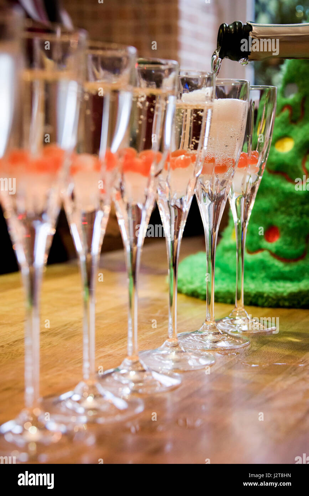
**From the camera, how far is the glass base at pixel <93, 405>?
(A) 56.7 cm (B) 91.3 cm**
A

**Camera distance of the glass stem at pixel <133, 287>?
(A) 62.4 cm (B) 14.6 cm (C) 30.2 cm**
A

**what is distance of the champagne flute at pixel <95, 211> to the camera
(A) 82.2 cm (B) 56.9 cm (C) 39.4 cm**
B

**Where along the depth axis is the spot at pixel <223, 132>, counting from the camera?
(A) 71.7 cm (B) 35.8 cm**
A

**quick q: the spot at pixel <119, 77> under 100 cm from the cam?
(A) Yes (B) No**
A

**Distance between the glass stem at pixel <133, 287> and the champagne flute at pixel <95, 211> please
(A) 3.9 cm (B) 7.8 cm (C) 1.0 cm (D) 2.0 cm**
B

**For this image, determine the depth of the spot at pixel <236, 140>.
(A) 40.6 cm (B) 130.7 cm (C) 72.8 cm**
C

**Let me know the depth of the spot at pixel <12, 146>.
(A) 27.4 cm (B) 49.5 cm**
B

